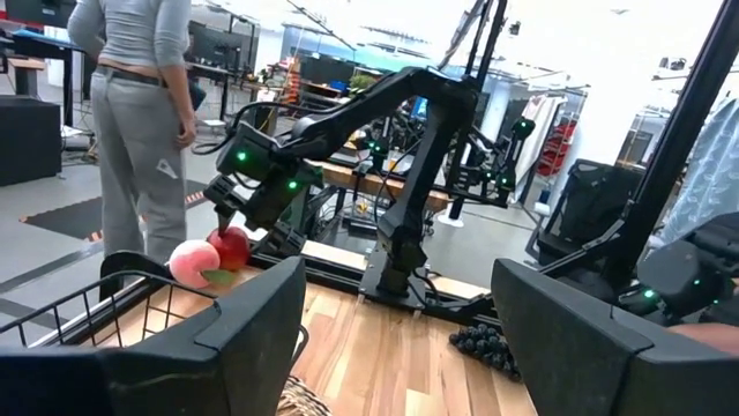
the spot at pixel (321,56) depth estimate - 505 cm
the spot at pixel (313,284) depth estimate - 72 cm
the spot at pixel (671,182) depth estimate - 58 cm
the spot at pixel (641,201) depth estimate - 60 cm
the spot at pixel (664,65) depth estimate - 426 cm
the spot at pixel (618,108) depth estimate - 450 cm
